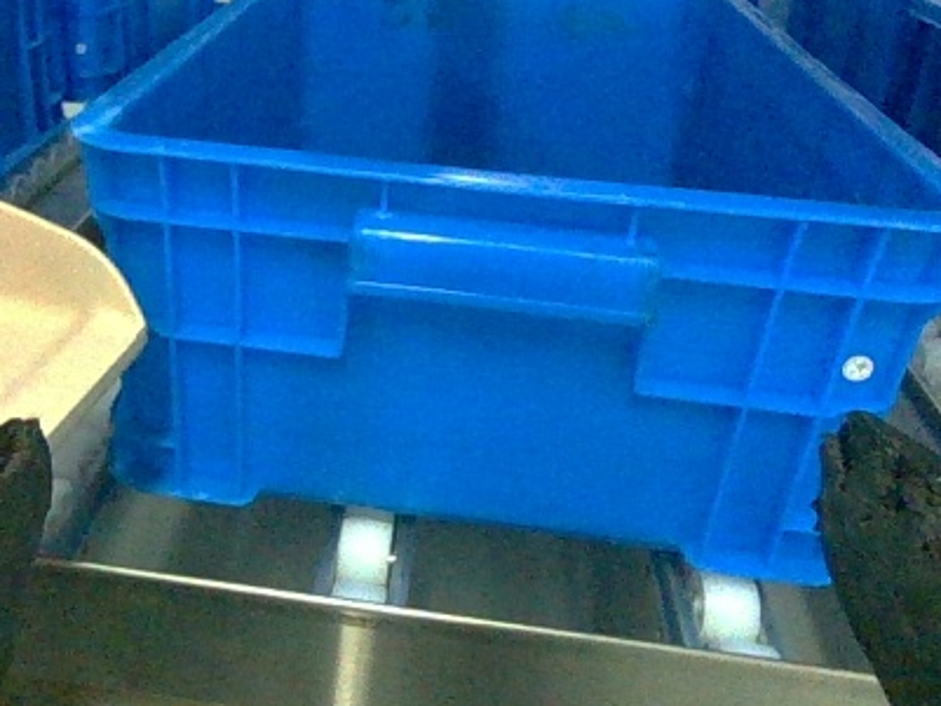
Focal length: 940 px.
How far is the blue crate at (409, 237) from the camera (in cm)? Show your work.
Real span: about 29.7 cm
Edges: (90, 193), (936, 311)
Span in the image = sqrt((936 - 90)^2 + (311 - 193)^2) = 854 px
Depth = focal length * real span / span in the image = 940 * 29.7 / 854 = 32.7 cm
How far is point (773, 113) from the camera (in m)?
0.52
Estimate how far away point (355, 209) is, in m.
0.33
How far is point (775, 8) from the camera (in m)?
0.91
